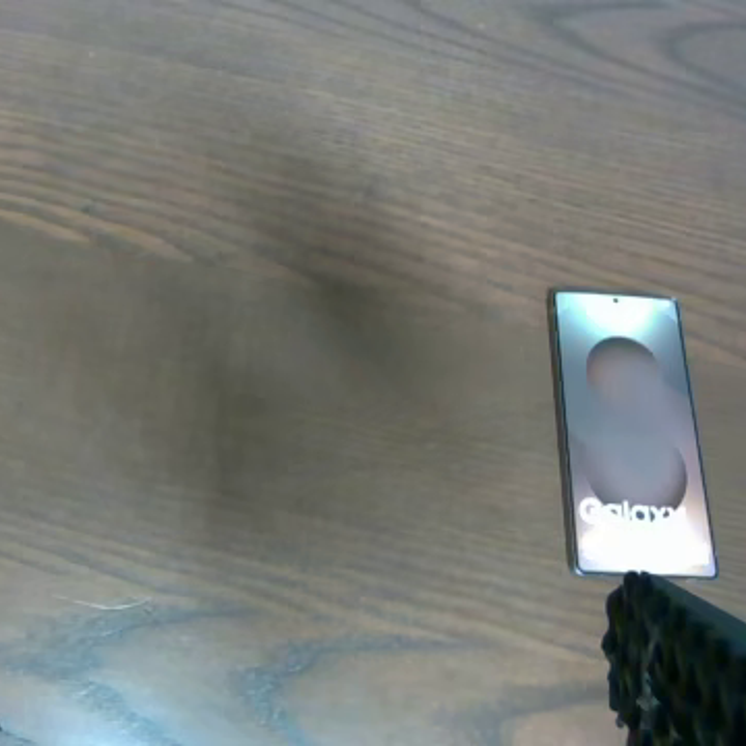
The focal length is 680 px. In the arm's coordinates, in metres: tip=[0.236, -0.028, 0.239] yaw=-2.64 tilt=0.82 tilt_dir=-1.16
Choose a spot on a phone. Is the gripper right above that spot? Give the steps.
Phone: at (626, 425)
Where the gripper would land: (235, 624)
Gap right in the picture ≈ 0.217 m
Gap up in the picture ≈ 0.108 m
Picture right, in the arm's axes = (cos(yaw), sin(yaw)) = (cos(-2.64), sin(-2.64)) = (-0.877, -0.481)
Picture up, in the arm's axes = (-sin(yaw), cos(yaw)) = (0.481, -0.877)
Move = gap right × picture right + gap up × picture up = 0.217 × (-0.877, -0.481) + 0.108 × (0.481, -0.877) = (-0.138, -0.199) m
New position = tip + move = (0.236, -0.028) + (-0.138, -0.199) = (0.098, -0.227) m
Length of the move = √((-0.138)² + (-0.199)²) = 0.242 m
Lined up (within 0.02 m)? 0.242 ≥ 0.02, so no
